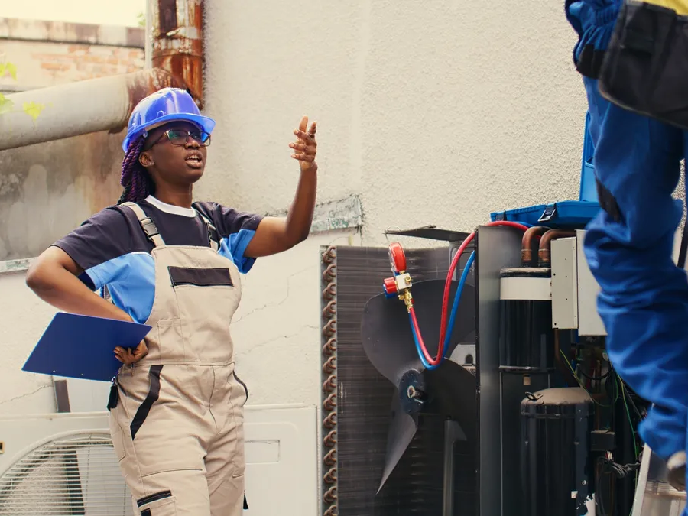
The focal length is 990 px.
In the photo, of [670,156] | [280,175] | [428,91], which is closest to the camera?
[670,156]

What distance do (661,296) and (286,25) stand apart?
437cm

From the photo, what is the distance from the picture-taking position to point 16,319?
536 centimetres

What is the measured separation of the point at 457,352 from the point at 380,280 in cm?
40

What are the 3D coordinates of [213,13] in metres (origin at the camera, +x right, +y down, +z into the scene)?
(-0.85, -1.60, 6.49)

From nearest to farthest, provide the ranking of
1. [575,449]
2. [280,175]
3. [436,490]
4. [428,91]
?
1. [575,449]
2. [436,490]
3. [428,91]
4. [280,175]

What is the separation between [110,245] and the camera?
10.4ft

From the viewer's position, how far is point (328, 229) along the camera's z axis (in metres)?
5.12

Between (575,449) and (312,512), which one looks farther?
(312,512)

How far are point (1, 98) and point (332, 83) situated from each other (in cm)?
245

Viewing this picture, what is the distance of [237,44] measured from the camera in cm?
628

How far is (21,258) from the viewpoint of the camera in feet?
23.7

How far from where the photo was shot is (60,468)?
3802 mm

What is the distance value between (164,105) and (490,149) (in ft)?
5.09

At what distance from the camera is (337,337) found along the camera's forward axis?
370cm

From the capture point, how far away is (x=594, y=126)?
6.17 ft

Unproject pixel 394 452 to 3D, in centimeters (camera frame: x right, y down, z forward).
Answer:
(18, 71, 361)

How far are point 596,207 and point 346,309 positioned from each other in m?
1.09

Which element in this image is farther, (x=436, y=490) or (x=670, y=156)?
(x=436, y=490)

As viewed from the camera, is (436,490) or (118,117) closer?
(436,490)

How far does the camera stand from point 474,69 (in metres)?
4.48

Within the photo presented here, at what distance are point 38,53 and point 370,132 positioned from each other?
4221mm

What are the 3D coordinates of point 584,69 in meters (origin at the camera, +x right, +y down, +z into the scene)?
(0.44, -0.35, 1.81)
